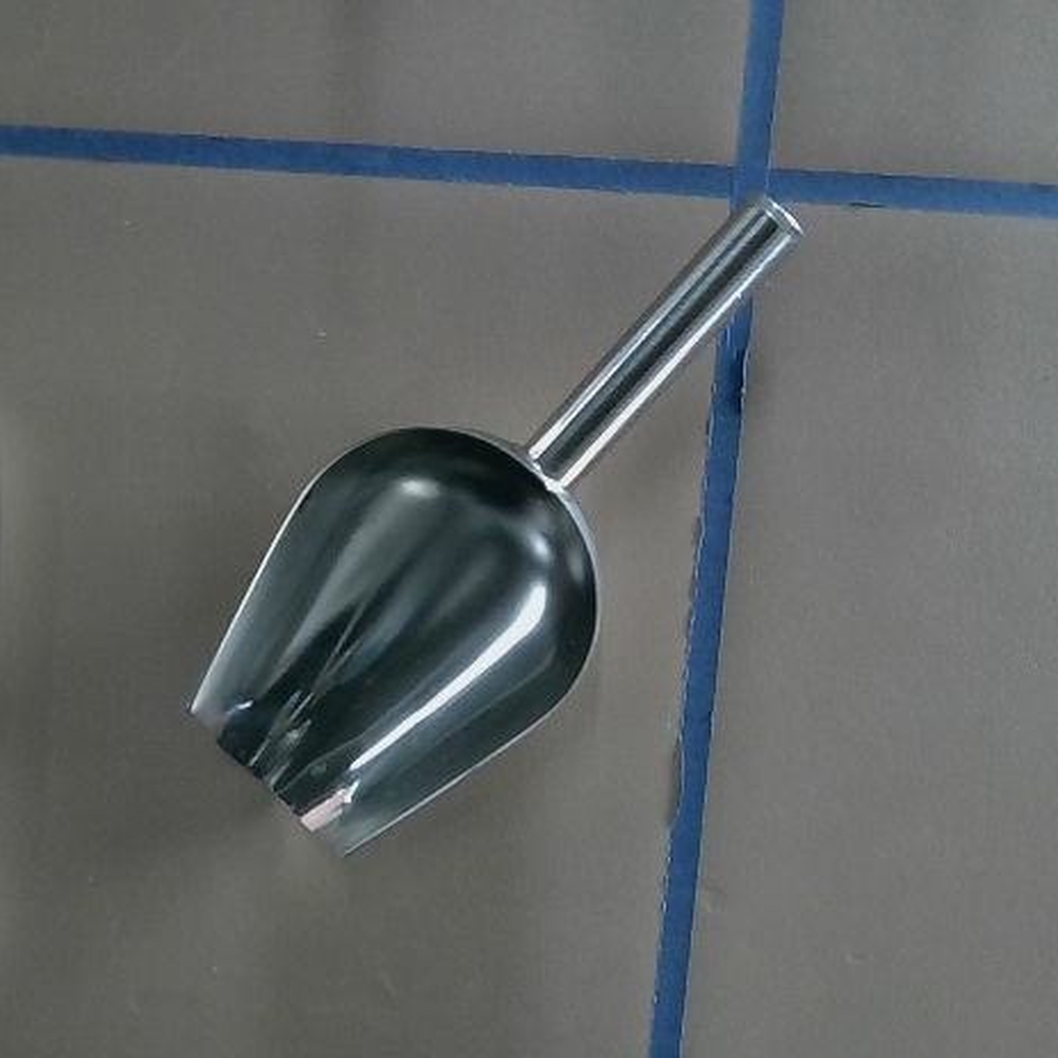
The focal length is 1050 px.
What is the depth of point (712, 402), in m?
0.336
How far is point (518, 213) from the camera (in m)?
0.338
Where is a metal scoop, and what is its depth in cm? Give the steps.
Pixel: (416, 621)
Edge pixels: (256, 771), (800, 228)
Apparent size = √((800 − 256)² + (771 − 228)²) = 769 px
Real size ≈ 23.2 cm
Distance from the camera = focal length × real size ÷ apparent size = 1050 × 23.2 ÷ 769 = 31.7 cm
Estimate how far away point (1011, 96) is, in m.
0.322
